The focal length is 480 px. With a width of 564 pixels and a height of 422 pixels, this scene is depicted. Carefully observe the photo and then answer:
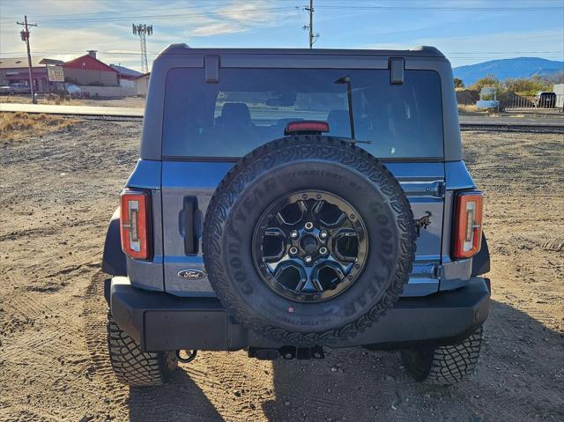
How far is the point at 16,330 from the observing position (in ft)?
12.9

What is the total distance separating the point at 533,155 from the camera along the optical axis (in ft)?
40.1

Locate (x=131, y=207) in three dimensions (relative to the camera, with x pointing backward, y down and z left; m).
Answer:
(-2.47, -0.02, 0.77)

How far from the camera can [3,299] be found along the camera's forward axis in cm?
449

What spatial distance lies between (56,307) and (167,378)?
1699 mm

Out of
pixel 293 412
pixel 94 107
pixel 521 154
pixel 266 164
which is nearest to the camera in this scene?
pixel 266 164

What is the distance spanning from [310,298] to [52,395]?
1988 mm

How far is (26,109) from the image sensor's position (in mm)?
27625

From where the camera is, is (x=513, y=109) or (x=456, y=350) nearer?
(x=456, y=350)

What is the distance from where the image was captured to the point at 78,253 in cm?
579

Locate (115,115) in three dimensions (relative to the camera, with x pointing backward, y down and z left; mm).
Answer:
(-21828, -4317, 7536)

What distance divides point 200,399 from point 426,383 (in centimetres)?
152

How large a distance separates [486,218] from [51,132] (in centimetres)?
1443

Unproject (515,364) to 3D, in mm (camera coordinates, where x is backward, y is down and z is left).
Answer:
(-3500, 1115, -1695)

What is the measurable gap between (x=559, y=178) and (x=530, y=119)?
58.2 ft

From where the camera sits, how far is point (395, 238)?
220 cm

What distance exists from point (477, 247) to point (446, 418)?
111cm

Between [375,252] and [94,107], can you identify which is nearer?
[375,252]

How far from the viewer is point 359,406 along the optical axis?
3035 mm

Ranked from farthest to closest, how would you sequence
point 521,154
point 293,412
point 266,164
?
1. point 521,154
2. point 293,412
3. point 266,164

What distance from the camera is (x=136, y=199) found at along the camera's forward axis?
2.46 meters

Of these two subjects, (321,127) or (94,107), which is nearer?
(321,127)

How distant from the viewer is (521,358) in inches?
141
